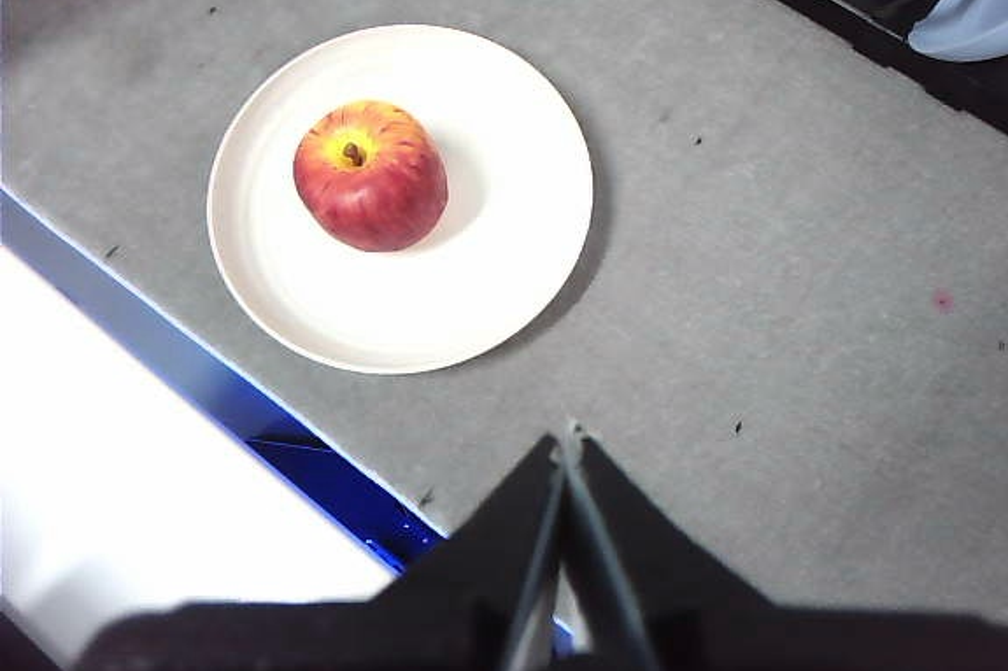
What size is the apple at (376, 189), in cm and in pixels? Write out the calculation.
Real size ≈ 7.3 cm
Edges: (336, 109), (404, 245)
Size in the image = sqrt((404 - 336)^2 + (245 - 109)^2) = 152 px
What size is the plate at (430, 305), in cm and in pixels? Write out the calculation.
Real size ≈ 20.7 cm
Edges: (207, 198), (591, 198)
Size in the image = 591 - 207 = 384 px
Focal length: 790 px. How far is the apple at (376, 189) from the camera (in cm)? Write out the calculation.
Distance from the camera = focal length * real size / size in the image = 790 * 7.3 / 152 = 37.9 cm
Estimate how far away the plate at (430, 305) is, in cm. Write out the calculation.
Distance from the camera = focal length * real size / size in the image = 790 * 20.7 / 384 = 42.6 cm
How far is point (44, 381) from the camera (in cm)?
40.6
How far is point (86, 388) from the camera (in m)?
0.41
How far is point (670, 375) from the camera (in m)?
0.42
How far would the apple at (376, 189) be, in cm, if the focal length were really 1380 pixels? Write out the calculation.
Distance from the camera = focal length * real size / size in the image = 1380 * 7.3 / 152 = 66.3 cm
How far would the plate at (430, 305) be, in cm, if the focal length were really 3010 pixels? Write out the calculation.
Distance from the camera = focal length * real size / size in the image = 3010 * 20.7 / 384 = 162.3 cm
